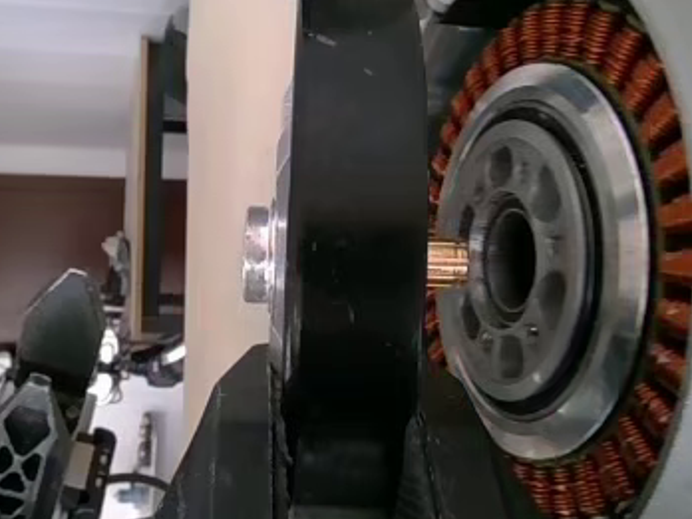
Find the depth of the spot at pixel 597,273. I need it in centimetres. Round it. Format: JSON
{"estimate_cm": 11}
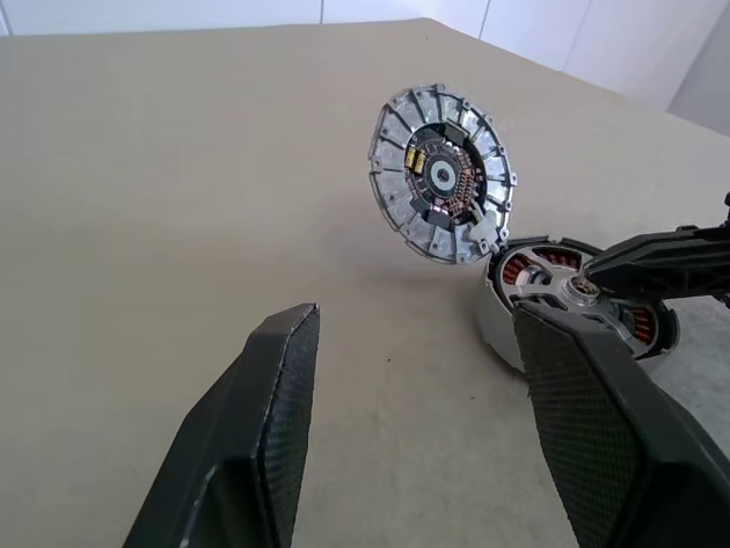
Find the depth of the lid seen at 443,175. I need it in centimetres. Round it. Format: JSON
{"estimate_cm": 22}
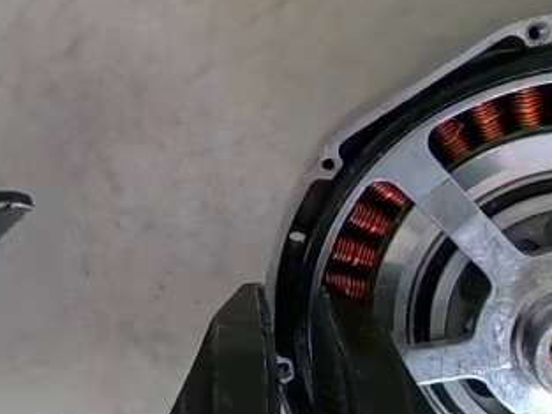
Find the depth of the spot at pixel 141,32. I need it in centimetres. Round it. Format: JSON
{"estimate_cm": 20}
